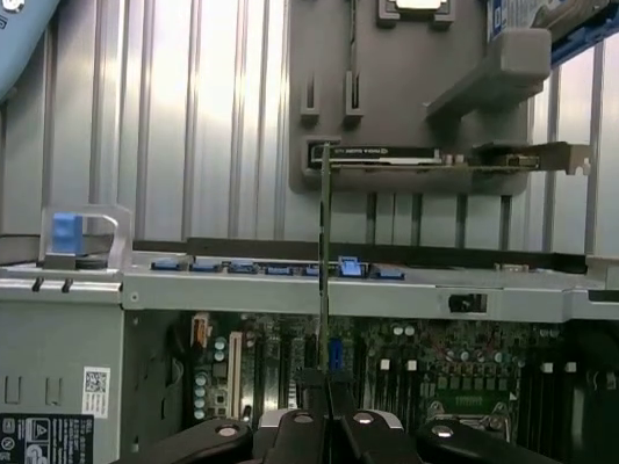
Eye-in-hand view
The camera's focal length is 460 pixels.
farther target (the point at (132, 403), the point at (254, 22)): The point at (254, 22).
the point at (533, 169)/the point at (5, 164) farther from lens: The point at (5, 164).
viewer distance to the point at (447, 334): 384 mm.
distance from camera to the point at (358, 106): 371 mm.
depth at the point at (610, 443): 347 mm.
